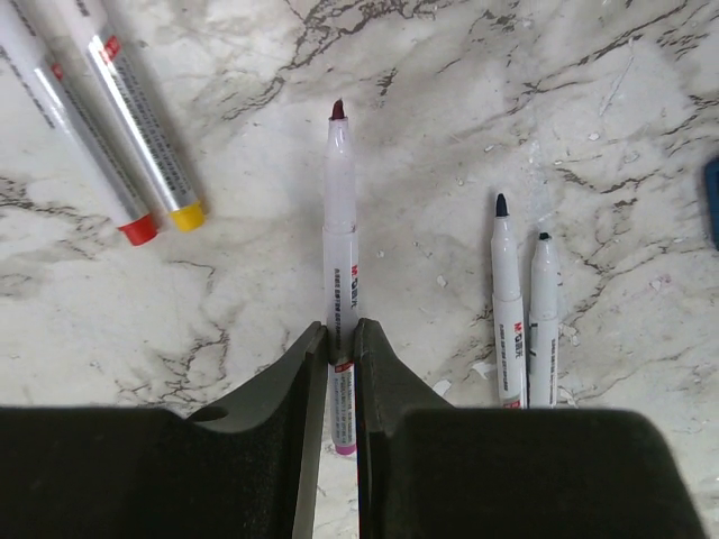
Tell me how far into the scene the thin white pen at (339, 241) sits, measured from the camera.
[1] 25.4 centimetres
[2] 11.8 centimetres
Answer:
2
What distance separates the yellow cap at (187, 213) from the red cap at (138, 230)?
[1] 16.1 centimetres
[2] 1.7 centimetres
[3] 3.6 centimetres
[4] 7.6 centimetres
Answer:
2
Which of the yellow cap at (187, 213) and the point at (448, 521) is at the greater distance from the camera?
[1] the yellow cap at (187, 213)
[2] the point at (448, 521)
Answer:
1
